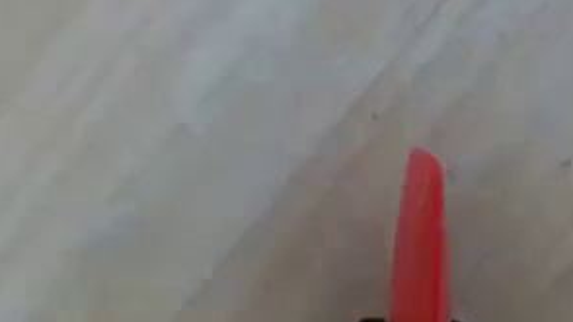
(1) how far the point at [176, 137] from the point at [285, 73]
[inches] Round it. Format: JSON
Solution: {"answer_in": 1}
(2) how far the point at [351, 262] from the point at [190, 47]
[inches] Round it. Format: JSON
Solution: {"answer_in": 2}
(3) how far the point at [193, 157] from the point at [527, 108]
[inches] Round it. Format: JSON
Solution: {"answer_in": 2}
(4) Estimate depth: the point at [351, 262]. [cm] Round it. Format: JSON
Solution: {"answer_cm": 11}
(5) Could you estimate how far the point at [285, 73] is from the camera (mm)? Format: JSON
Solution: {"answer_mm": 114}
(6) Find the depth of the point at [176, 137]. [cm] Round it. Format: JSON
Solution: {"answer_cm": 12}
